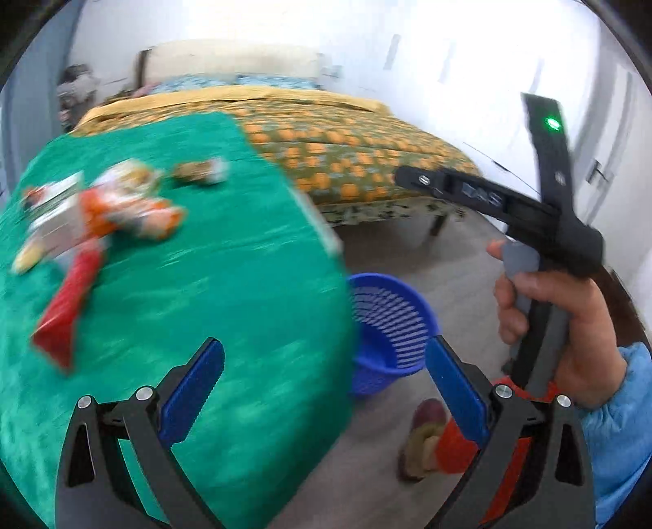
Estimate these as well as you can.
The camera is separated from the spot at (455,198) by 13.3 cm.
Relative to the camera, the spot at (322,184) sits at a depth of 59.8 cm.
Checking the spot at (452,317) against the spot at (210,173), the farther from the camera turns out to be the spot at (452,317).
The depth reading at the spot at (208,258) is 21.0 cm.
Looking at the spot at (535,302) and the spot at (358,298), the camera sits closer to the spot at (535,302).
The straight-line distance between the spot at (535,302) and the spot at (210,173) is 38.3 cm.
